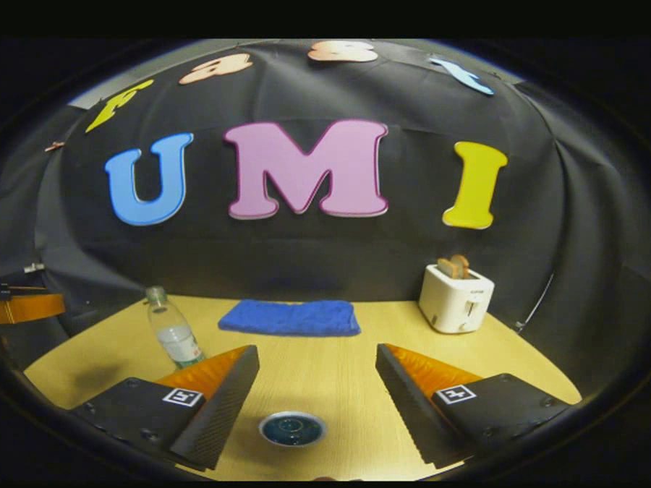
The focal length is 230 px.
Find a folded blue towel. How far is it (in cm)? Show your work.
Location: (288, 319)
Endpoints: (221, 318), (356, 319)
Apparent size = √((356 - 221)² + (319 - 318)²) = 135 px
Physical size ≈ 35.7 cm
Depth = focal length × physical size / apparent size = 230 × 35.7 / 135 = 60.8 cm
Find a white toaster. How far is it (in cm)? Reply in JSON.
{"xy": [456, 298], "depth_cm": 45.3}
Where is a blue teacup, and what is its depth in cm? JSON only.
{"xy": [292, 427], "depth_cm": 24.8}
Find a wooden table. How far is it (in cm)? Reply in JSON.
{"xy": [342, 376], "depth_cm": 39.3}
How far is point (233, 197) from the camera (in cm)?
55.0
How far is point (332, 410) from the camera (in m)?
0.303
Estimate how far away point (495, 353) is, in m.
0.374
